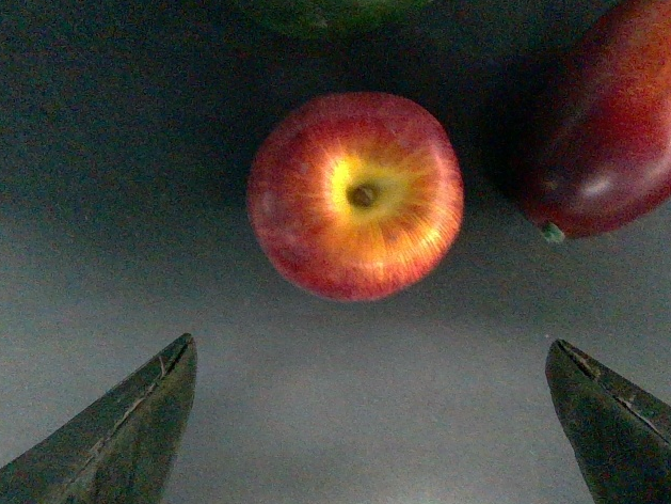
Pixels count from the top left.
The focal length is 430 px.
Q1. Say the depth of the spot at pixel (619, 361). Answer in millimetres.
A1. 193 millimetres.

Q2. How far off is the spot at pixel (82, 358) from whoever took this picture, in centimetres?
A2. 19 centimetres.

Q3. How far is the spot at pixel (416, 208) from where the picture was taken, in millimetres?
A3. 136 millimetres.

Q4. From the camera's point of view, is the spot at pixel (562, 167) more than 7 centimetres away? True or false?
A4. True.

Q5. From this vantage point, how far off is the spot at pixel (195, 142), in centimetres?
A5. 19 centimetres.

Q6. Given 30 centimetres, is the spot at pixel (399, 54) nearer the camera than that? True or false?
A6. True.

